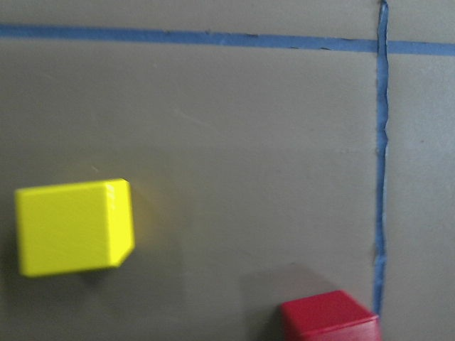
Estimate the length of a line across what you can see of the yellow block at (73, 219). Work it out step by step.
Real size: about 4.8 cm
Edges: (70, 184), (78, 270)
Size in pixels = sqrt((78 - 70)^2 + (270 - 184)^2) = 86 px
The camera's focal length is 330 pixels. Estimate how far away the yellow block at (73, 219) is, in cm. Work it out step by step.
Depth = focal length * real size / size in pixels = 330 * 4.8 / 86 = 18.4 cm
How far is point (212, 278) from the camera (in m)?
0.242
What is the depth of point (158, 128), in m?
0.239
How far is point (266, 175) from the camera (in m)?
0.248
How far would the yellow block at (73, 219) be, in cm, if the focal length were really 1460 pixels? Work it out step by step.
Depth = focal length * real size / size in pixels = 1460 * 4.8 / 86 = 81.5 cm
